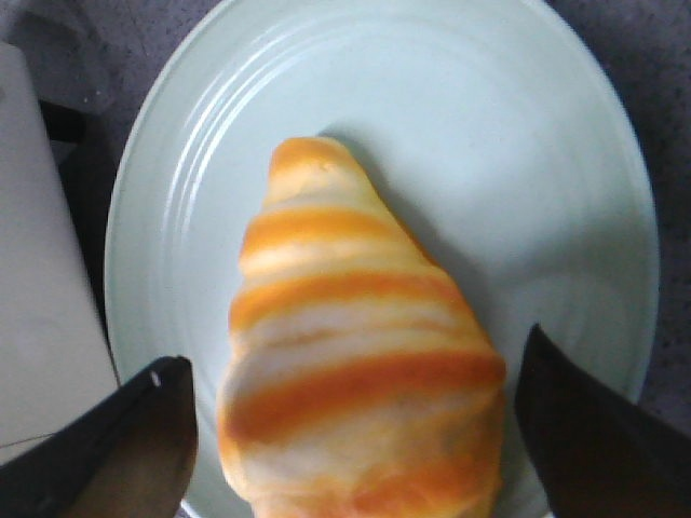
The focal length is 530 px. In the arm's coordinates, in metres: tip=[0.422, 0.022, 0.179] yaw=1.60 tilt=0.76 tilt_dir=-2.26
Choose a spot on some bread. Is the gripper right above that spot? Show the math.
Bread: at (361, 399)
Spot straight below the gripper: (355, 392)
Gap right in the image ~ 0.002 m
Gap up in the image ~ -0.001 m
Image right, in the arm's axes = (cos(yaw), sin(yaw)) = (cos(1.60), sin(1.60)) = (-0.029, 1.000)
Image up, in the arm's axes = (-sin(yaw), cos(yaw)) = (-1.000, -0.029)
Move = gap right * image right + gap up * image up = 0.002 * (-0.029, 1.000) + (-0.001) * (-1.000, -0.029) = (0.001, 0.002) m
Target = tip + move = (0.422, 0.022) + (0.001, 0.002) = (0.423, 0.024) m
Length of the move = sqrt(0.001**2 + 0.002**2) = 0.002 m
Lined up (within 0.02 m)? 0.002 < 0.02, so yes
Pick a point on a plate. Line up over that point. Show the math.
Plate: at (488, 128)
Spot straight below the gripper: (355, 392)
Gap right in the image ~ 0.013 m
Gap up in the image ~ 0.071 m
Image right, in the arm's axes = (cos(yaw), sin(yaw)) = (cos(1.60), sin(1.60)) = (-0.029, 1.000)
Image up, in the arm's axes = (-sin(yaw), cos(yaw)) = (-1.000, -0.029)
Move = gap right * image right + gap up * image up = 0.013 * (-0.029, 1.000) + 0.071 * (-1.000, -0.029) = (-0.071, 0.011) m
Target = tip + move = (0.422, 0.022) + (-0.071, 0.011) = (0.351, 0.033) m
Length of the move = sqrt((-0.071)**2 + 0.011**2) = 0.072 m
Already lined up (within 0.02 m)? 0.072 >= 0.02, so no
